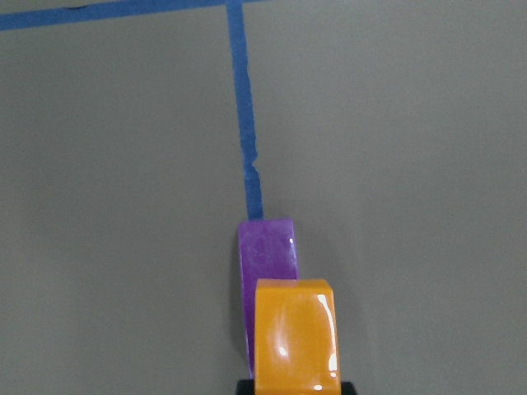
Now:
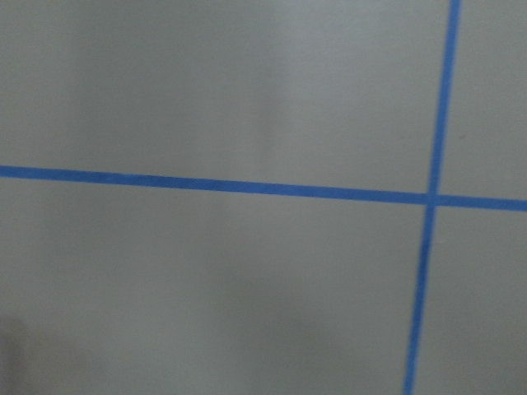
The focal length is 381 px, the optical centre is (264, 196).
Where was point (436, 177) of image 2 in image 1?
out of view
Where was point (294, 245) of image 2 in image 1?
out of view
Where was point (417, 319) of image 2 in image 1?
out of view
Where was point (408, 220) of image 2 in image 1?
out of view
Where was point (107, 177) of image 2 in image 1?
out of view
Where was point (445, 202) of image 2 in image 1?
out of view
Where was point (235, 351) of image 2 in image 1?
out of view
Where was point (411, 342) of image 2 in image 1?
out of view
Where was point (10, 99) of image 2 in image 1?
out of view
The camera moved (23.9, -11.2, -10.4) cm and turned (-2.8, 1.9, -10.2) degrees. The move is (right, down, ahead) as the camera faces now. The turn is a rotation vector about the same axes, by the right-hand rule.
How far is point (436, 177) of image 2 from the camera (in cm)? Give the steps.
Same point in image 1: out of view, so can't triangulate
Depth ≈ 33.8 cm
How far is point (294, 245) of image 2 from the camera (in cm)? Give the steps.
Same point in image 1: out of view, so can't triangulate
Depth ≈ 33.8 cm
